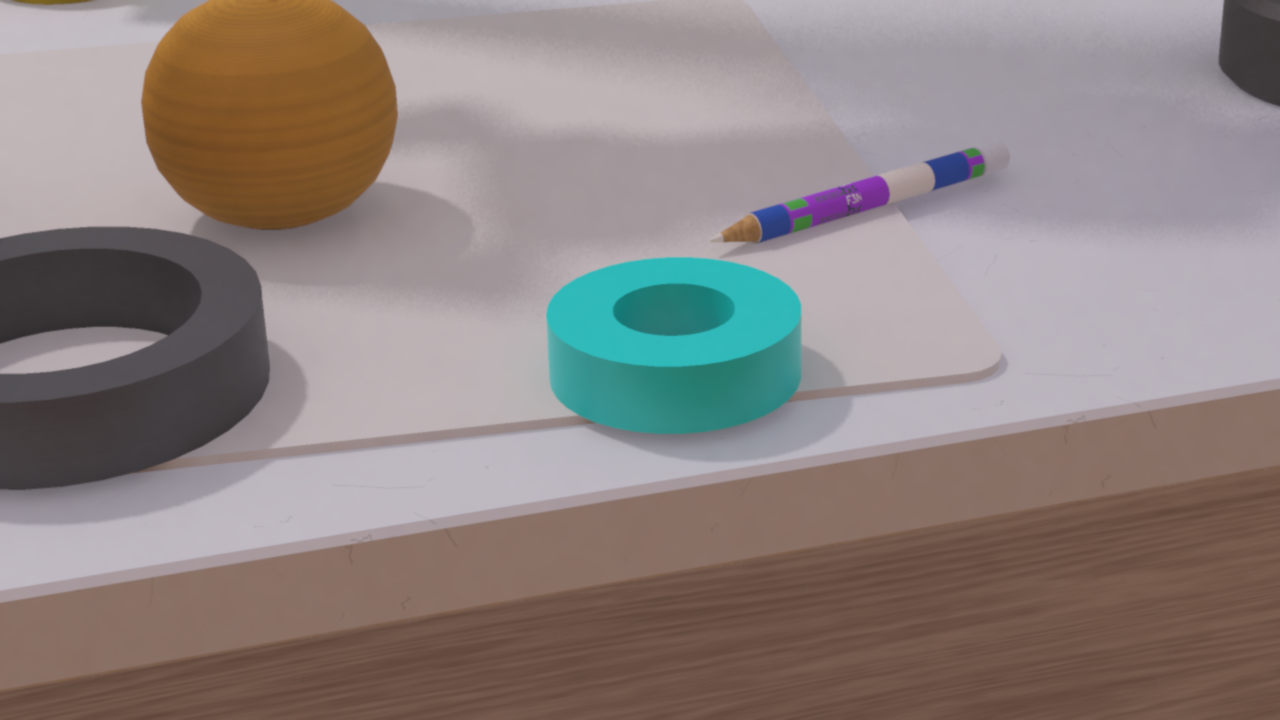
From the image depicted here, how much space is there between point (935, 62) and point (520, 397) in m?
0.294

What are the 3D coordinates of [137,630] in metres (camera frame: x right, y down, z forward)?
(-0.117, 0.063, 0.536)

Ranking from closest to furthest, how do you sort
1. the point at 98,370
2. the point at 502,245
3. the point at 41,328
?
the point at 98,370 < the point at 41,328 < the point at 502,245

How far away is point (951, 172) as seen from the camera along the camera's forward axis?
2.332ft

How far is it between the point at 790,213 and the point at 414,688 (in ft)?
3.003

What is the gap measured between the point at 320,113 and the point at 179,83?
0.137 feet

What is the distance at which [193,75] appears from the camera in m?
0.660

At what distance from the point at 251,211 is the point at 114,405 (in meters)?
0.131

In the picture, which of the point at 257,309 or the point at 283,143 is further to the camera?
the point at 283,143

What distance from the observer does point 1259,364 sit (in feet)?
1.996

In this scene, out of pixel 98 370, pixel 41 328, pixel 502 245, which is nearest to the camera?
pixel 98 370

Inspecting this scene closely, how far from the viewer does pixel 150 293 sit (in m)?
0.632

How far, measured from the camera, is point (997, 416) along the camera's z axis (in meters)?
0.586

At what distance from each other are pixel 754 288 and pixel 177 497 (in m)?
0.160

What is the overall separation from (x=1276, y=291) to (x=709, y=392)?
7.14 inches

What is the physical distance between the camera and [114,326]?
641mm

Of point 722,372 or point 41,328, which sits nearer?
point 722,372

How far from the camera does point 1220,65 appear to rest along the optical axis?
0.804 m

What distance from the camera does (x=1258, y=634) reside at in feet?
5.139

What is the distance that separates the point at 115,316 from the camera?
2.098 feet

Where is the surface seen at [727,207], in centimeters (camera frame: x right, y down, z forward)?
(2.7, -4.7, 70.6)

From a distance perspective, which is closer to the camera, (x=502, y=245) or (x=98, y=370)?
(x=98, y=370)

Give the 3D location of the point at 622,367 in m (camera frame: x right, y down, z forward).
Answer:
(-0.004, 0.002, 0.571)
